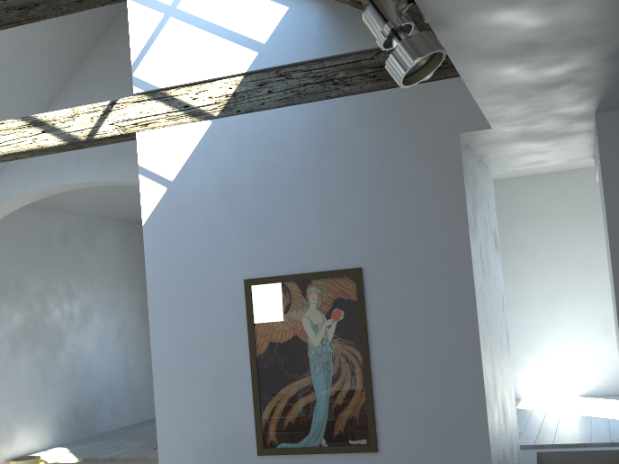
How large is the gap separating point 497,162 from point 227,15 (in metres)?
2.04

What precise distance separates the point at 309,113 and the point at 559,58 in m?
1.85

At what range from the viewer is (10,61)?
6.22 meters

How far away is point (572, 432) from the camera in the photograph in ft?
24.8

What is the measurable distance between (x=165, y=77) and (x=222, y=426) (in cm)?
220

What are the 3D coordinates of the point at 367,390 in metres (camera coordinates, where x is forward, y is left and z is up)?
(4.49, -0.33, -0.90)

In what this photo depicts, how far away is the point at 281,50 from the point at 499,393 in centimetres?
248

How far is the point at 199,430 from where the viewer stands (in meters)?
4.83

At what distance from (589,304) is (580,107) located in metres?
6.72

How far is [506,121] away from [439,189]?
518 mm

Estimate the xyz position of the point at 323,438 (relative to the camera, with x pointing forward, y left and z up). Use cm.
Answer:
(456, -8, -119)

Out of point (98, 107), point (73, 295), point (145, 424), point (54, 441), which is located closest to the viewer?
point (98, 107)

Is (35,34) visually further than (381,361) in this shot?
Yes

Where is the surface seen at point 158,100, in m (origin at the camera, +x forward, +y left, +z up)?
(5.11, 0.95, 0.83)

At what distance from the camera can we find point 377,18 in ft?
8.81

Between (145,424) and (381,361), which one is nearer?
(381,361)

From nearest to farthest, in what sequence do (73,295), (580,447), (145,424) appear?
(580,447)
(73,295)
(145,424)

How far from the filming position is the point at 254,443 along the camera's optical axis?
471 cm

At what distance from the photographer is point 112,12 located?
6665 millimetres

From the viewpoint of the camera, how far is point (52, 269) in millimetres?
10133

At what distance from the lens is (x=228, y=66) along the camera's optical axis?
4.94 metres

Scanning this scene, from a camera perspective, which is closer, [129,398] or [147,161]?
[147,161]

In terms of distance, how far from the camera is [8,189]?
7001 mm
